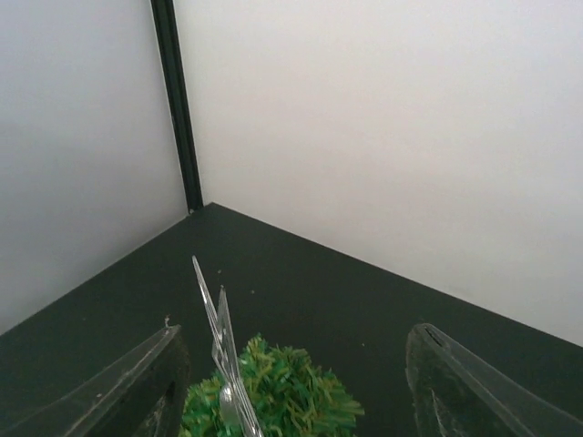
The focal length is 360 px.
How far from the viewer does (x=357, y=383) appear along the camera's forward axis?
1.626ft

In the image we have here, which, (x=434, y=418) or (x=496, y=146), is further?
(x=496, y=146)

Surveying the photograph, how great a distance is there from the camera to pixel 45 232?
2.087 ft

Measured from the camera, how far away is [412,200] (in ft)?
1.934

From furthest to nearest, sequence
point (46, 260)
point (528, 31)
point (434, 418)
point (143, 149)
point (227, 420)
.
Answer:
point (143, 149), point (46, 260), point (528, 31), point (227, 420), point (434, 418)

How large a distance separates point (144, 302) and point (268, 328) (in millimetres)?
225

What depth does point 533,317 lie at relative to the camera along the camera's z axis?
564mm

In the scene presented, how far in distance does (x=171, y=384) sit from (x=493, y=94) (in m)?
0.509

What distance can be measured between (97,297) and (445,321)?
60.1cm

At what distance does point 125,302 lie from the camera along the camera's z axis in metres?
0.620

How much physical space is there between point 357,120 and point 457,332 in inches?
14.80

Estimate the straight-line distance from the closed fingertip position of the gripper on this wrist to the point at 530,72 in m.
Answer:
0.480

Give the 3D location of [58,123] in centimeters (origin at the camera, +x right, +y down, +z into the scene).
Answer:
(-38.9, -16.4, 59.8)

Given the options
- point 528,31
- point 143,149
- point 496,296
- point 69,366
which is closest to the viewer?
point 528,31

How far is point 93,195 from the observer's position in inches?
27.28

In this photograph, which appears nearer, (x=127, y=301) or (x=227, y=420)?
(x=227, y=420)

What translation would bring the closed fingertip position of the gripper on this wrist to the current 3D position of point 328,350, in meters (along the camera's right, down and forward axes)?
(0.059, 0.165, 0.445)

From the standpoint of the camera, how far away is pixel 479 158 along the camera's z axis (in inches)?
19.61

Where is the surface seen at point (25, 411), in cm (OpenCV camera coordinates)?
(-34.6, 25.2, 46.5)

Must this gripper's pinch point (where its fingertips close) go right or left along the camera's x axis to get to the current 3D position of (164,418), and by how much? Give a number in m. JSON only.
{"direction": "left", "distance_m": 0.031}

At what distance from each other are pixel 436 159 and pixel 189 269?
481 mm

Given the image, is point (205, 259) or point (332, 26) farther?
point (205, 259)

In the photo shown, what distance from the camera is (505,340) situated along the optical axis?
1.804 feet

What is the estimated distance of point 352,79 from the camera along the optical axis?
54.7 cm

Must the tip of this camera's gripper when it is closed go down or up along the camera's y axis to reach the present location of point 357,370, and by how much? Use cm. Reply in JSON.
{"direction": "down", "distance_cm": 18.5}

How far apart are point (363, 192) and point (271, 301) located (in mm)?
251

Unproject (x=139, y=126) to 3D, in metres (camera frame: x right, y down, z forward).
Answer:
(-0.305, -0.193, 0.731)
